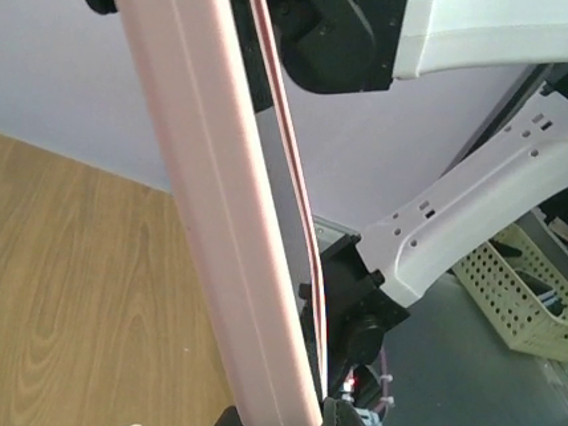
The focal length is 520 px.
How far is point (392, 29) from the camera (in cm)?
26.1
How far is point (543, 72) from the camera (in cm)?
67.0
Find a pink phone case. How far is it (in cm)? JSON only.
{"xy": [218, 190], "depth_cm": 6.8}
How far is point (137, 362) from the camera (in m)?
0.436
